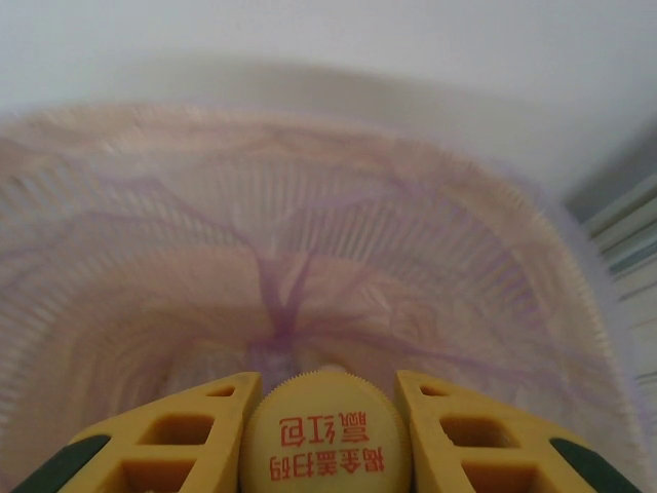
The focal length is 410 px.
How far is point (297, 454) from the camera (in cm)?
6.8
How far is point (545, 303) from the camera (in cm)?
15.9
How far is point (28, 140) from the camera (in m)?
0.14
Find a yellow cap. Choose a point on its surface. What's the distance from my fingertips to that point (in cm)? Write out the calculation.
Where the fingertips would meet: pixel (328, 389), depth: about 9.4 cm
Yellow cap: pixel (326, 433), depth: about 7.0 cm
Ahead = object depth - fingertip depth = 7.0 - 9.4 = -2.4 cm
Right of the fingertips: about -0.1 cm
Down from the fingertips: about -0.1 cm
Total distance = sqrt(ahead^2 + right^2 + down^2) = sqrt((-2.4)^2 + (-0.1)^2 + (-0.1)^2) = 2.4 cm
